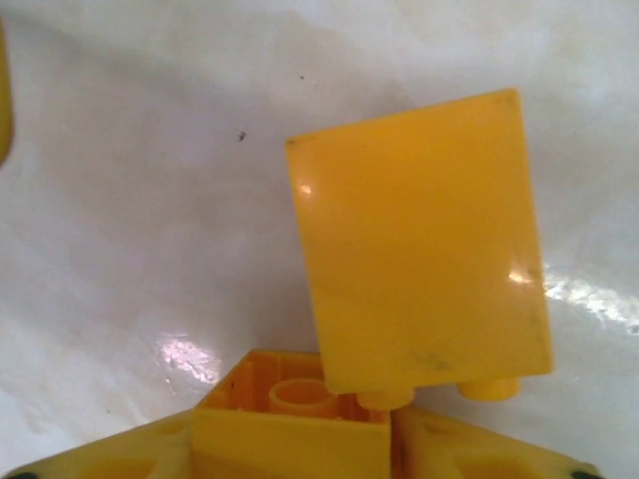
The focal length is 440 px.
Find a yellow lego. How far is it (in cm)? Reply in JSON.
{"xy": [414, 204], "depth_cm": 6.0}
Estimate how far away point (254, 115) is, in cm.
9.4
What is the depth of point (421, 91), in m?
0.087
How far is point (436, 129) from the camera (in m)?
0.058
